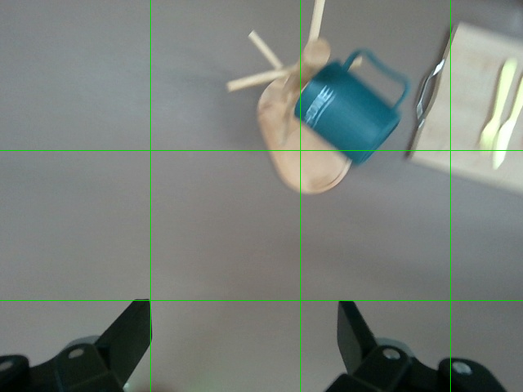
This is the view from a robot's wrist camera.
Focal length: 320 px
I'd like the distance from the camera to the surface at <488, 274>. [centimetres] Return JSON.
{"result_cm": 64.3}

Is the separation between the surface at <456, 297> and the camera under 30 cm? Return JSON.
{"result": false}

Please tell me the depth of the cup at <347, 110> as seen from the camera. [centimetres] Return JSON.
{"result_cm": 33.2}

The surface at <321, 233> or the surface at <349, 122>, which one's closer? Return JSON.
{"result": "surface at <349, 122>"}

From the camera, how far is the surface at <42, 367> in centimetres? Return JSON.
{"result_cm": 10.8}

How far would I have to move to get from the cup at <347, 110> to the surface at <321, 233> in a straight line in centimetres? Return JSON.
{"result_cm": 32.8}

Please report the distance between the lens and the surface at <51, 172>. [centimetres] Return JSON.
{"result_cm": 57.9}

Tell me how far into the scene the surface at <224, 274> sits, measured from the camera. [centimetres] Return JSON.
{"result_cm": 62.4}

